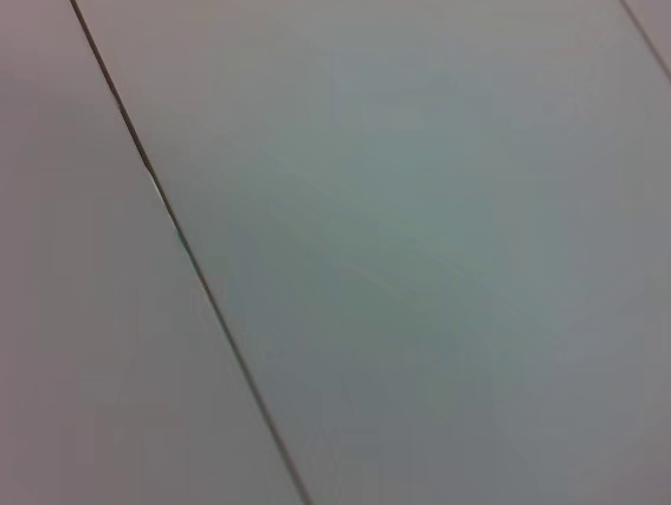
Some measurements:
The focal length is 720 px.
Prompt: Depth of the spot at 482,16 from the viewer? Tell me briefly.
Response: Looks like 54.5 cm.

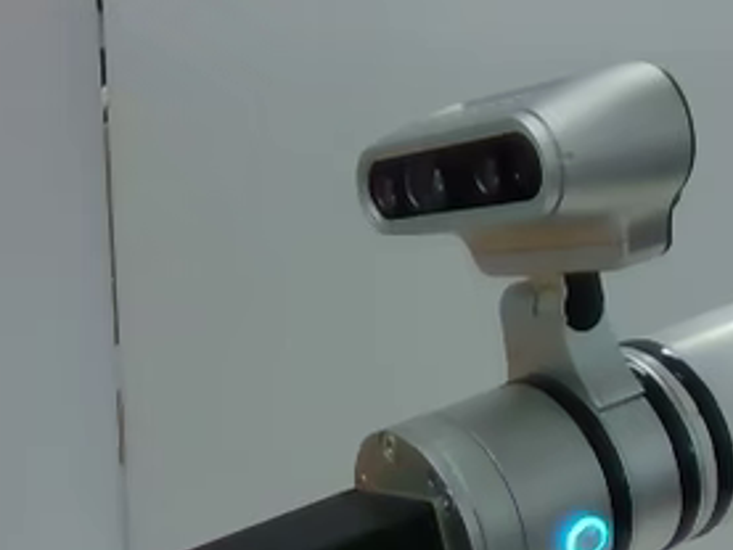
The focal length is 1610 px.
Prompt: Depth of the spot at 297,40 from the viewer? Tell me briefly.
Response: Looks like 91.6 cm.

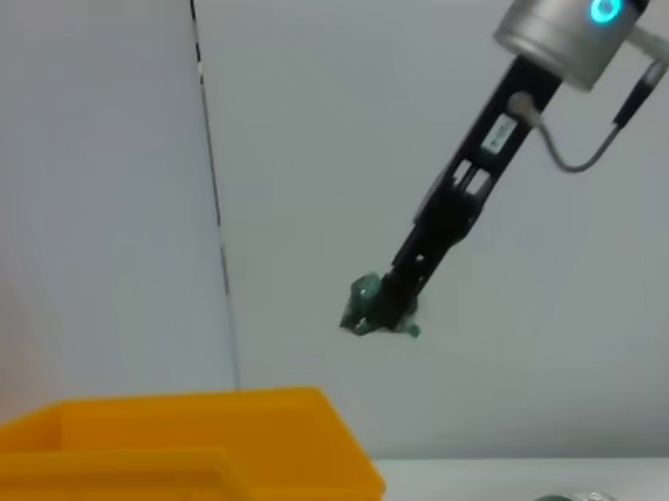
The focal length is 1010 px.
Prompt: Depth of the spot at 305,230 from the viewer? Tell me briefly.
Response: Looks like 89.5 cm.

